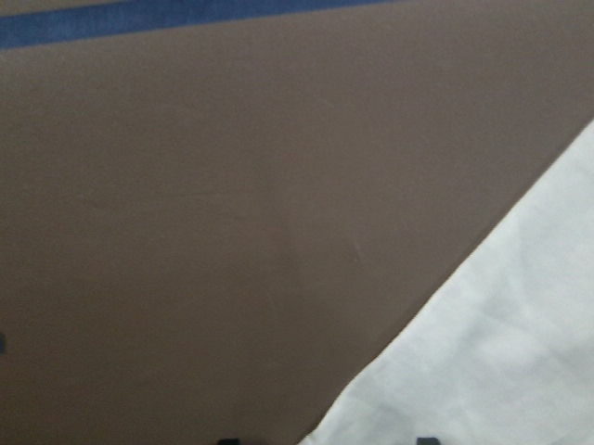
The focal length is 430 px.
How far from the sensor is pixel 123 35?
13.5cm

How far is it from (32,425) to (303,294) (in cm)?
10.3

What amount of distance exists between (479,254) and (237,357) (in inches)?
3.53

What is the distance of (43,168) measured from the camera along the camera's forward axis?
13.8cm

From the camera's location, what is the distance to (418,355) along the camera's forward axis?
0.150m

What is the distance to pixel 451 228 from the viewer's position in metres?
0.146

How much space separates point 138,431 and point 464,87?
16.0 cm

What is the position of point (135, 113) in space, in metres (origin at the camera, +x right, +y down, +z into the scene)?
(-0.052, -0.036, 0.138)

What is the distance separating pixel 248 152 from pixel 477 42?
0.272 feet

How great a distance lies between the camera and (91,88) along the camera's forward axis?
0.448ft

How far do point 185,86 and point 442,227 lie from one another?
96 mm

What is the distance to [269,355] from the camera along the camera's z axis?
148mm

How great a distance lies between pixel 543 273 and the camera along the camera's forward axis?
0.148m

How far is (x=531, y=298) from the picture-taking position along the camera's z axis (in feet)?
0.489

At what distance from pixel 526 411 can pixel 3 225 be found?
7.45 inches

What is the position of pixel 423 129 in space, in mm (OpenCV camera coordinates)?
(42, -32, 142)

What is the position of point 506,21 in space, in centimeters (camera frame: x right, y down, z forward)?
(6.8, -6.6, 14.0)

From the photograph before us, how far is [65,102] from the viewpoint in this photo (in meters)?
0.137
